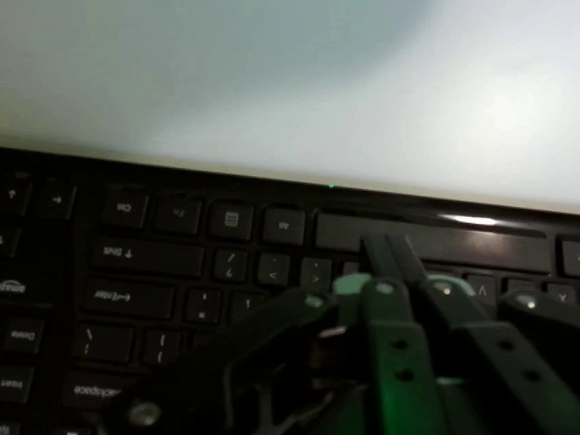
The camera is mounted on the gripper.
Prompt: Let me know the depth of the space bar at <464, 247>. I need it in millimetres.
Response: 234 millimetres.

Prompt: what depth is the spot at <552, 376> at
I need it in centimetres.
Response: 9 centimetres.

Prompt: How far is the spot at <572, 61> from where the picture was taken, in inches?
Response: 11 inches.

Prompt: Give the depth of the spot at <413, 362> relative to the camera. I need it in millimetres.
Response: 93 millimetres.

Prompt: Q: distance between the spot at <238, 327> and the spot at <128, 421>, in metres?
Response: 0.03 metres.

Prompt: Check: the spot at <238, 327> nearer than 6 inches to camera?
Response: Yep.

